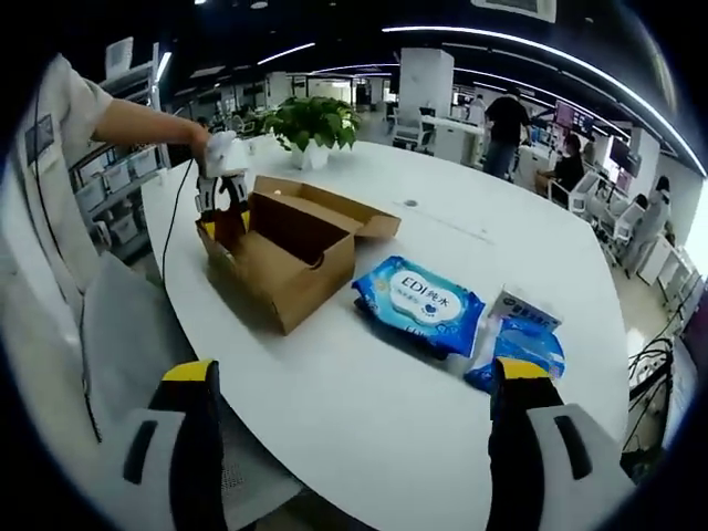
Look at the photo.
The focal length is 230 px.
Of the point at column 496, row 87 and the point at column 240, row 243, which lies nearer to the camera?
the point at column 240, row 243
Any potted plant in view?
yes
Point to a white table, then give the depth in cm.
column 364, row 420, 21.8 centimeters
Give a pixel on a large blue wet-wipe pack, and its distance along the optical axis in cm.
column 420, row 304, 30.1 centimeters
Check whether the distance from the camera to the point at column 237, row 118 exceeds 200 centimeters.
yes
